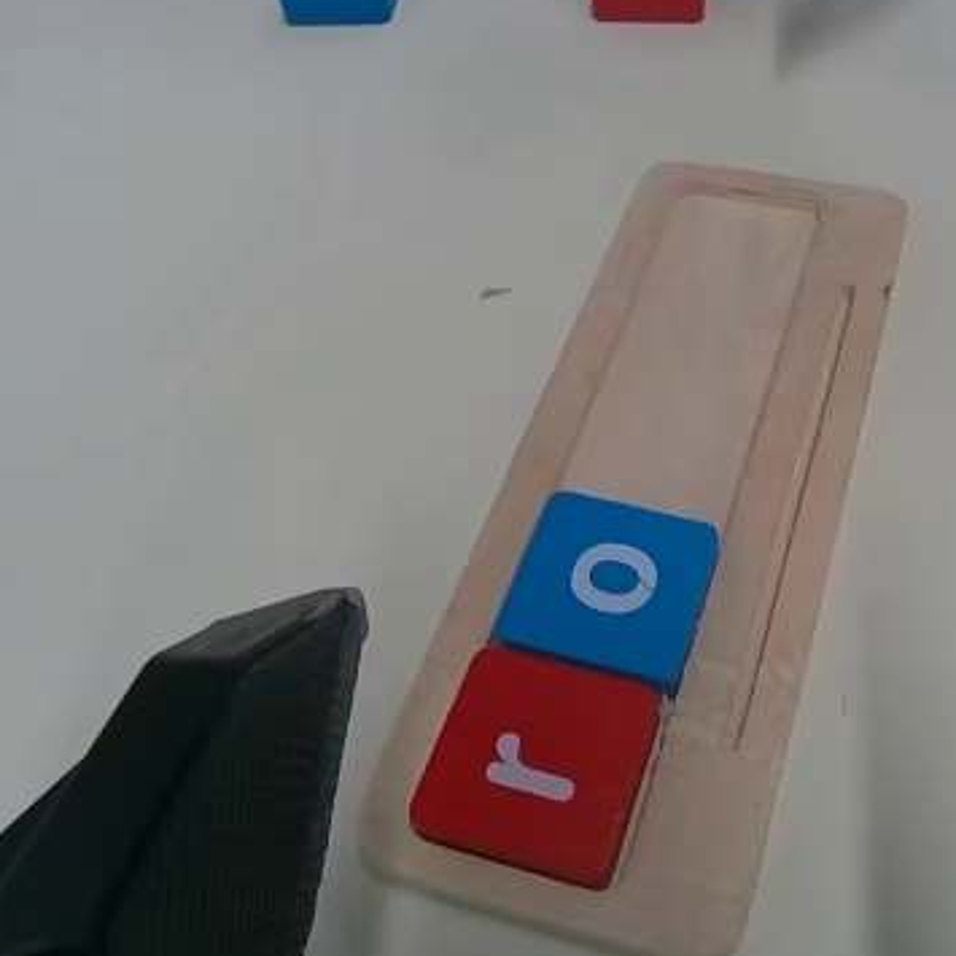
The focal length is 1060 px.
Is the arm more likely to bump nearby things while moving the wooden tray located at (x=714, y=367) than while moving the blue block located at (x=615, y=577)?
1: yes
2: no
1
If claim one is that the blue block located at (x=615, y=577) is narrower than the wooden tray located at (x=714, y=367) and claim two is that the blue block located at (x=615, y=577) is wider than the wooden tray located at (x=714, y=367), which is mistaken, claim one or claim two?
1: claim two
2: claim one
1
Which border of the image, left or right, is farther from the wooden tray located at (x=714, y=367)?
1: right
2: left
2
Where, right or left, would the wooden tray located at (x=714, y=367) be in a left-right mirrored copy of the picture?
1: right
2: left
2
